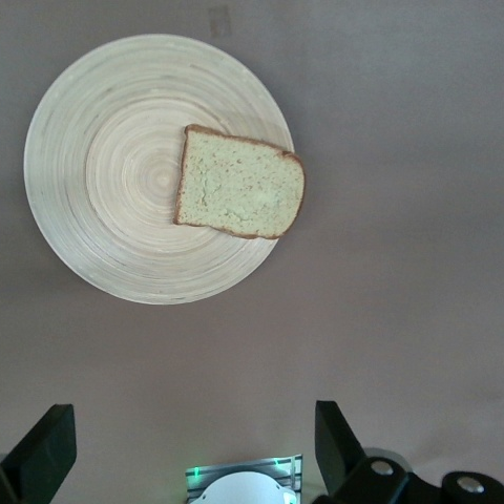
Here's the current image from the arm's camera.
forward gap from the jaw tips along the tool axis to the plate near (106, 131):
31.0 centimetres
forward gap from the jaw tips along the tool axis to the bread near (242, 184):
30.9 centimetres
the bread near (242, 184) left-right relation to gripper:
right
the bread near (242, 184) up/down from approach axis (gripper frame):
11.8 centimetres up
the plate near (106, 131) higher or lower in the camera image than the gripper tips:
higher
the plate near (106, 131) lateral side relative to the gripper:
left
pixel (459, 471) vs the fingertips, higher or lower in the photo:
lower
